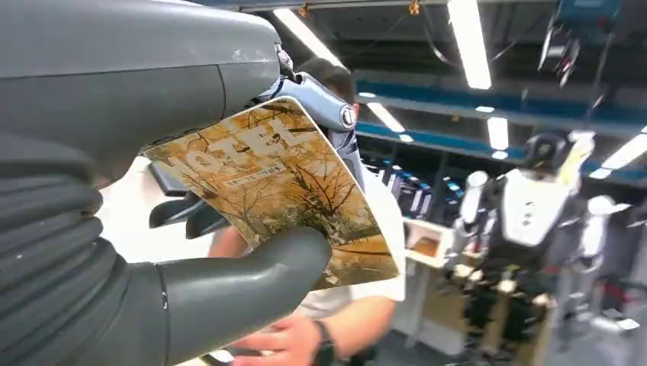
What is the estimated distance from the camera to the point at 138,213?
1.693 feet

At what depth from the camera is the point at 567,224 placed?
161.8 centimetres

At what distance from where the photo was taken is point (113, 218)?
489 mm

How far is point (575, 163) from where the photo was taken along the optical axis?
62.44 inches

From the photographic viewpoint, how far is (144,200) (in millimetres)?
522

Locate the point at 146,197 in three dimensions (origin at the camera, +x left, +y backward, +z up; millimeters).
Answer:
(281, -523, -20)

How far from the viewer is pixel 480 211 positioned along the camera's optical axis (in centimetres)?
180.5

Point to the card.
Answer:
[286,191]

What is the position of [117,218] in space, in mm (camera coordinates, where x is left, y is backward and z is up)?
(309, -493, -50)

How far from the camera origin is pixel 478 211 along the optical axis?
180.5 centimetres

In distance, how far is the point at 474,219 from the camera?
5.914ft
